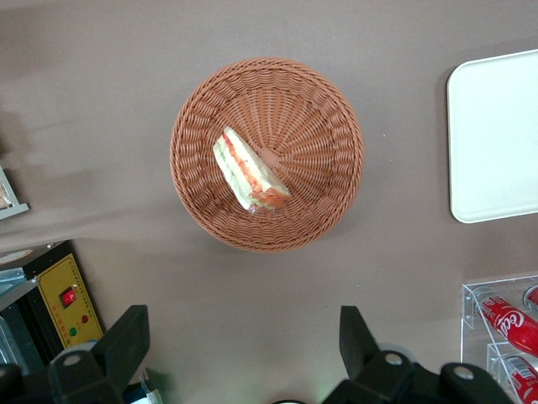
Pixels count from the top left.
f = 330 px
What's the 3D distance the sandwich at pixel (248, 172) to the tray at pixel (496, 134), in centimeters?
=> 42.0
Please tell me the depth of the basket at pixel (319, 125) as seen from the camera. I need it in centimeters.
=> 51.8
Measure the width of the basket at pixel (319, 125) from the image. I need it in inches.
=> 11.4
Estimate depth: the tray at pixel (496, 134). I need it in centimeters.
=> 53.5
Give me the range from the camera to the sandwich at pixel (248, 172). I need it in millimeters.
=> 443
